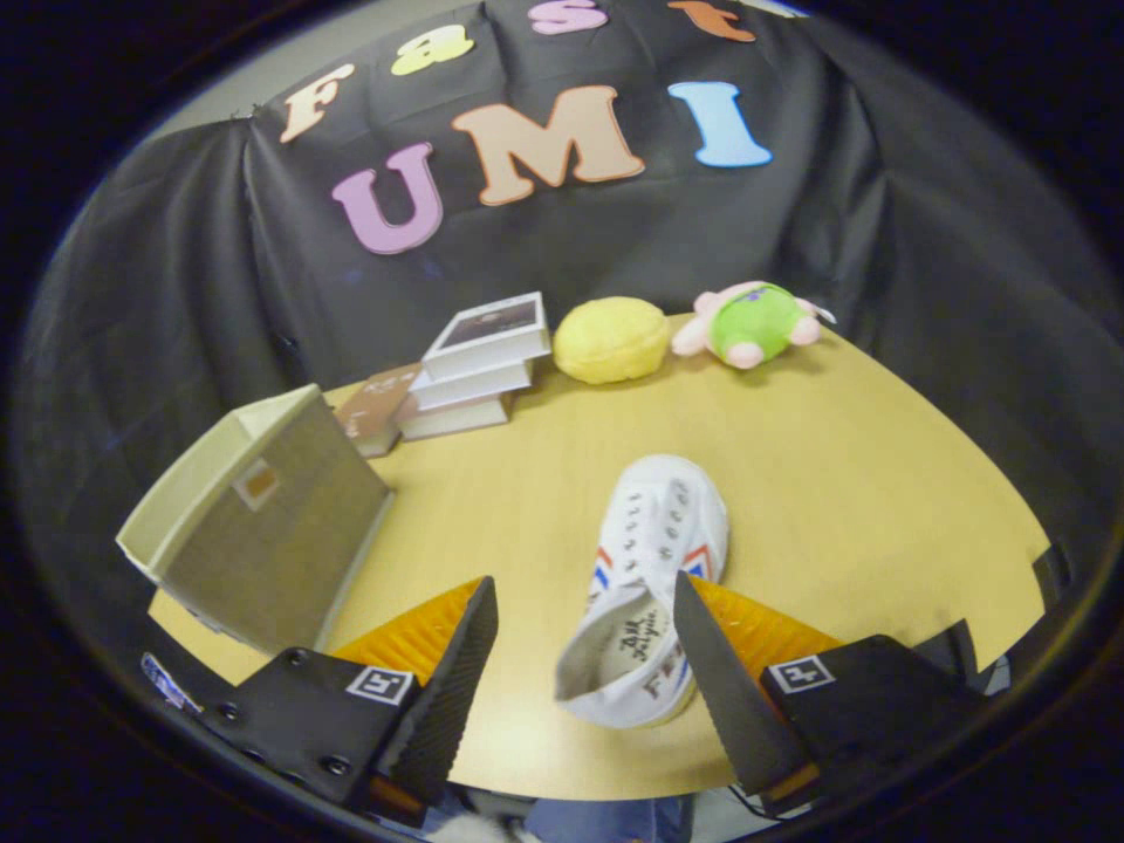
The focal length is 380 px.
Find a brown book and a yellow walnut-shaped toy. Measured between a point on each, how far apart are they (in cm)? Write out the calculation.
Brown book: at (365, 413), depth ≈ 57.9 cm
Yellow walnut-shaped toy: at (609, 343), depth ≈ 50.5 cm
Difference in the image plane ≈ 42.0 cm
Depth difference = 57.9 − 50.5 = 7.4 cm
Distance = √(difference in the image plane² + depth difference²) = √(42.0² + 7.4²) = 42.6 cm
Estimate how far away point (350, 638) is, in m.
0.261
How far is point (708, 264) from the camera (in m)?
0.803
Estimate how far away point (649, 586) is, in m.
0.207
